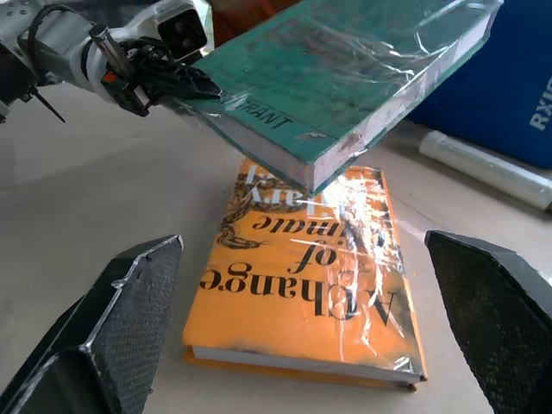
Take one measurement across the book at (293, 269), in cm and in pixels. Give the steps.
True size ≈ 14.8 cm
Endpoints: (209, 261), (405, 280)
Size in pixels = sqrt((405 - 209)^2 + (280 - 261)^2) = 197 px
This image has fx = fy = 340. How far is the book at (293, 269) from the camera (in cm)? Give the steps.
Distance from the camera = focal length * true size / size in pixels = 340 * 14.8 / 197 = 25.5 cm
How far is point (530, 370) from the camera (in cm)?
6.0
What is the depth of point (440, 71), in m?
0.241
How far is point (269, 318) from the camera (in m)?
0.221
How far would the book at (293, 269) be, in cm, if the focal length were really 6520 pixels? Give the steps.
Distance from the camera = focal length * true size / size in pixels = 6520 * 14.8 / 197 = 489.8 cm
